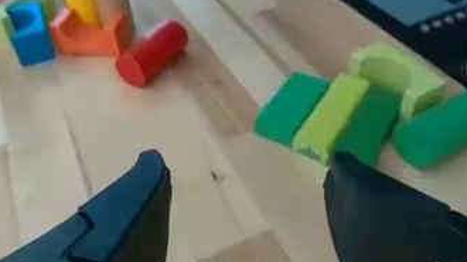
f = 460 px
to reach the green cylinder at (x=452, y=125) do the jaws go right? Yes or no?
yes

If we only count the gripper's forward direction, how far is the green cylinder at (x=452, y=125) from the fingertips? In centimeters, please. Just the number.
15.5

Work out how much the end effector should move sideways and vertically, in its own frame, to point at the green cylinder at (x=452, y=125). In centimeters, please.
right: 13.8, down: 5.4

